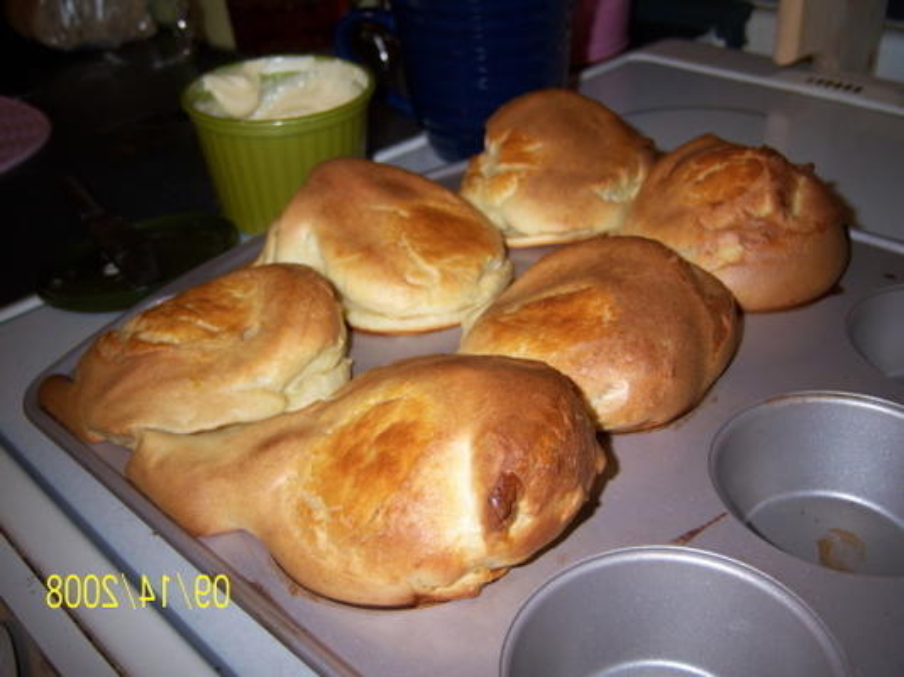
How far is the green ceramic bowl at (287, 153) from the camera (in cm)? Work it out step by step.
Edges: (182, 103), (370, 103)
Real size: about 8.5 cm
Apparent size = 370 - 182 = 188 px
Focal length: about 940 px
Distance from the camera = focal length * real size / apparent size = 940 * 8.5 / 188 = 42.5 cm
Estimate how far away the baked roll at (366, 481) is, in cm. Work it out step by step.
Edges: (162, 511), (582, 394)
Real size: about 11.6 cm
Apparent size = sqrt((582 - 162)^2 + (511 - 394)^2) = 436 px
Distance from the camera = focal length * real size / apparent size = 940 * 11.6 / 436 = 25.0 cm
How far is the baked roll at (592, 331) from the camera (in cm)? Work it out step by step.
Edges: (519, 275), (714, 384)
Real size: about 7.1 cm
Apparent size = sqrt((714 - 519)^2 + (384 - 275)^2) = 223 px
Distance from the camera = focal length * real size / apparent size = 940 * 7.1 / 223 = 29.9 cm
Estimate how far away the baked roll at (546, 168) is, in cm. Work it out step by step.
Edges: (466, 167), (650, 167)
Real size: about 7.3 cm
Apparent size = 650 - 466 = 184 px
Distance from the camera = focal length * real size / apparent size = 940 * 7.3 / 184 = 37.3 cm
